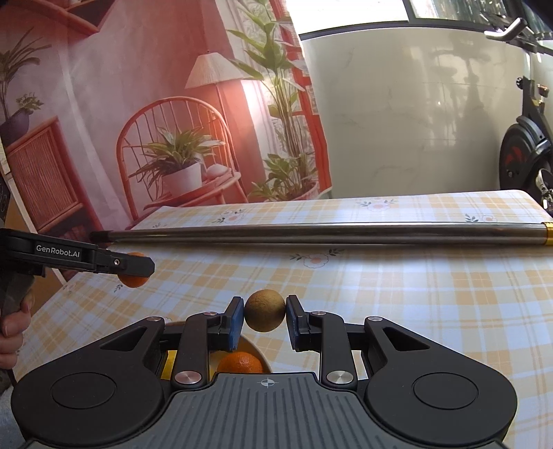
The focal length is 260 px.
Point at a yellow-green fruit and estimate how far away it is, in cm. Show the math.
Position in the image: (265, 307)
Opposite edges: (264, 289), (264, 332)
Size in the image = 332 - 289 = 43 px
Actual size ≈ 2.2 cm
Depth = focal length · actual size / size in the image = 260 · 2.2 / 43 = 13.3 cm
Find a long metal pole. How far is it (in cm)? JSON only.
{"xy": [315, 232], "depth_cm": 33.2}
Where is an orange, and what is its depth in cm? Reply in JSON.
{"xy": [237, 362], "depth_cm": 17.5}
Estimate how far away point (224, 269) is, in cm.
35.3
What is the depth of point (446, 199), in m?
0.357
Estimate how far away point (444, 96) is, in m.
0.903
